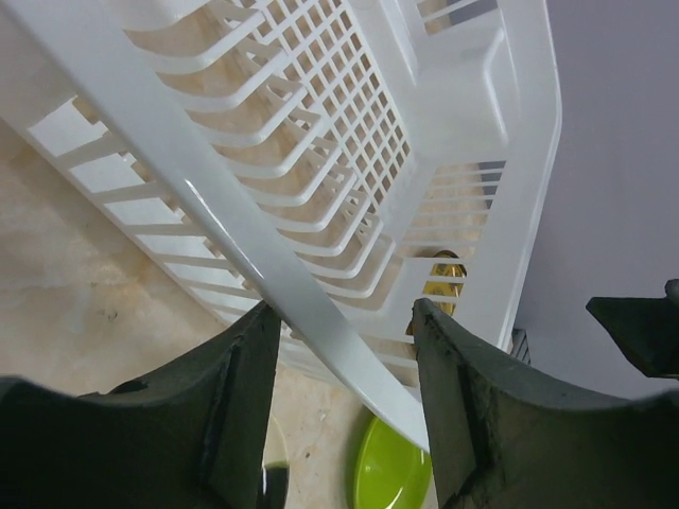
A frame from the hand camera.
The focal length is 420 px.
Prompt: The lime-green plate near [398, 471] — how far ahead of the fingertips along the approach axis (centimeters)?
Response: 2.6

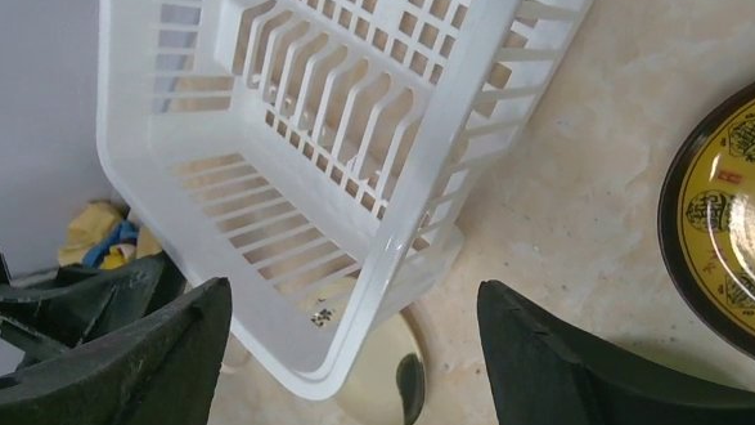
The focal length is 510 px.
Prompt: The brown-yellow plate near [733, 218] — how far ahead of the fingertips along the approach axis (centimeters)?
Response: 8.2

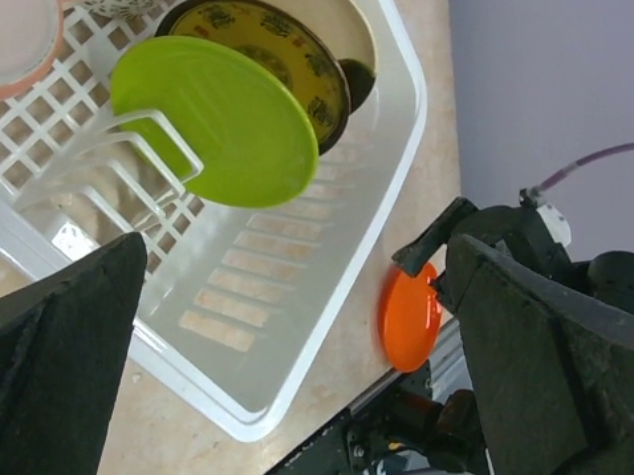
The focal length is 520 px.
Prompt: The rack near [413, 128] — how far ahead of the fingertips along the approach axis (centimeters)?
Response: 23.0

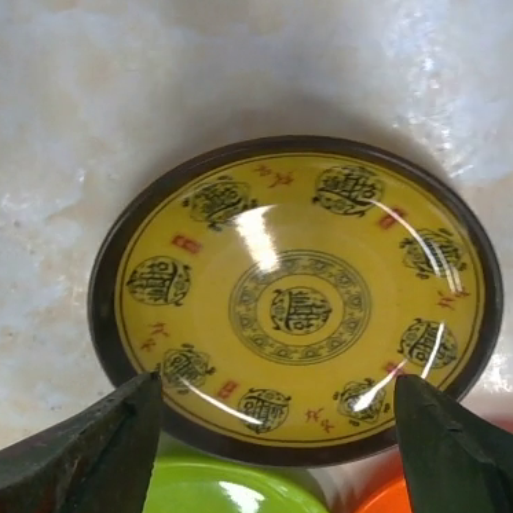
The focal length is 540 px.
Prompt: The brown-yellow plate near [296, 303] — how far ahead of the fingertips along the approach axis (centimeters)?
Response: 5.5

